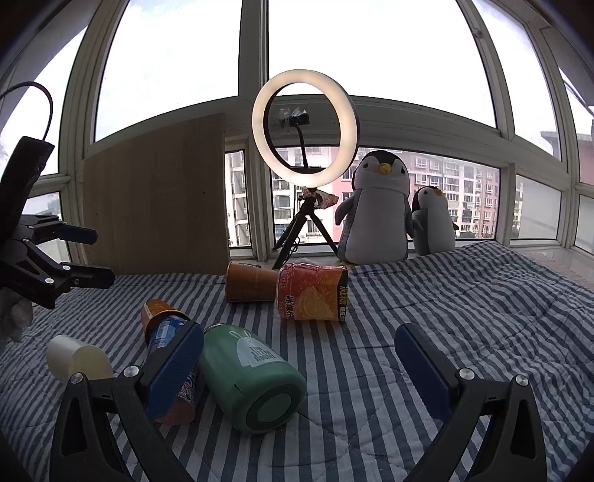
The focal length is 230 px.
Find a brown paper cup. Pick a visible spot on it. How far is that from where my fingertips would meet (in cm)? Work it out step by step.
Where the fingertips would meet: pixel (300, 320), depth ~ 12.9 cm
Brown paper cup: pixel (248, 283), depth ~ 37.0 cm
Forward = object depth - fingertip depth = 37.0 - 12.9 = 24.1 cm
Right of the fingertips ~ -8.3 cm
Down from the fingertips ~ 0.7 cm
Distance = sqrt(forward**2 + right**2 + down**2) = sqrt(24.1**2 + (-8.3)**2 + 0.7**2) = 25.5 cm
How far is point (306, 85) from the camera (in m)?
0.333
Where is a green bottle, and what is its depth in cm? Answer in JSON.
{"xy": [256, 389], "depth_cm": 14.6}
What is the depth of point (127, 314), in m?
0.339
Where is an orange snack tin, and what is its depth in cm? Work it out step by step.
Pixel: (310, 291)
Edge pixels: (277, 291), (347, 293)
Apparent size = sqrt((347 - 277)**2 + (293 - 291)**2) = 70 px
Real size ~ 9.3 cm
Distance = focal length * real size / apparent size = 230 * 9.3 / 70 = 30.6 cm
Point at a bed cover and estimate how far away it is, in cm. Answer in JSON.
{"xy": [355, 431], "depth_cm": 15.8}
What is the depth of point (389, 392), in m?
0.196
